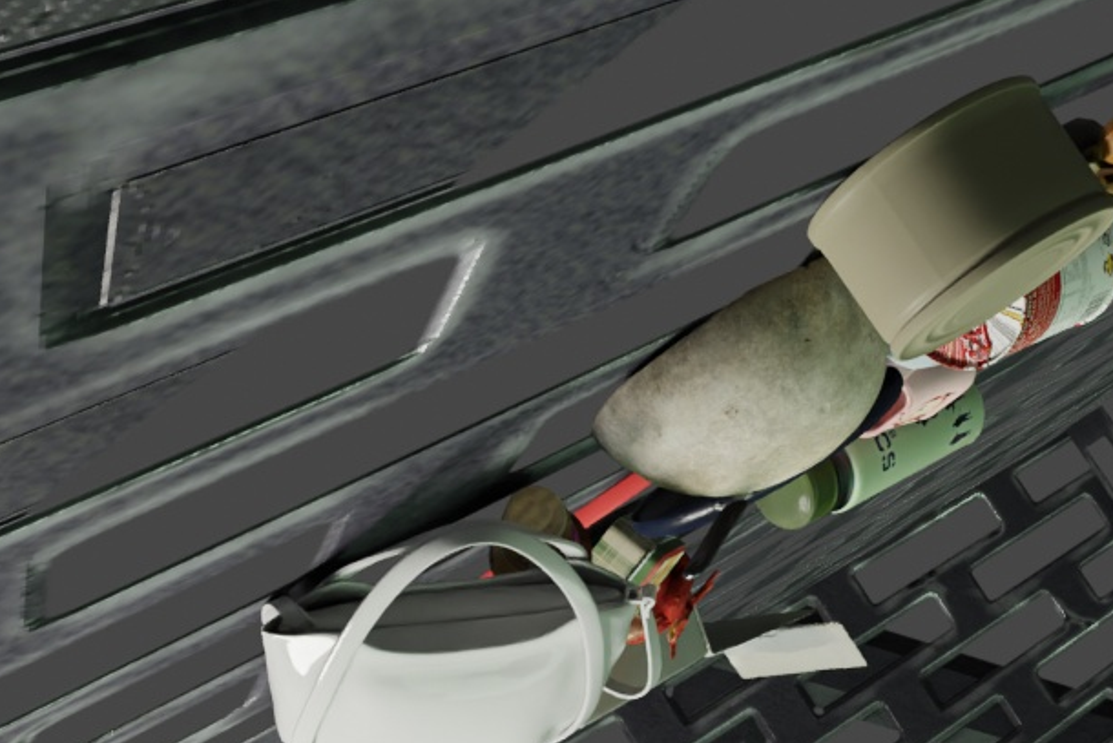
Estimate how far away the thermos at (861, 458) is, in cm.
137.2
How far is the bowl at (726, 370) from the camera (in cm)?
89.3
